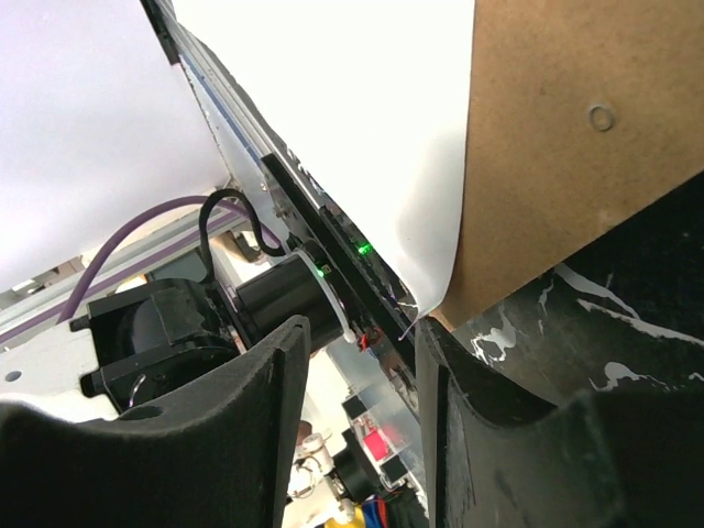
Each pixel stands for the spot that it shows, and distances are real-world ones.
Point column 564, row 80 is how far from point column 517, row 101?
1.1 centimeters.
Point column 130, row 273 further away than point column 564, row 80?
Yes.
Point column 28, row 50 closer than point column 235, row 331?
No.
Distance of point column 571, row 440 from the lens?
3.6 centimeters.
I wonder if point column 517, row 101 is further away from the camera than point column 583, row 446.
Yes.
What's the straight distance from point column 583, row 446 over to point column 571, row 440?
0.2 centimeters.
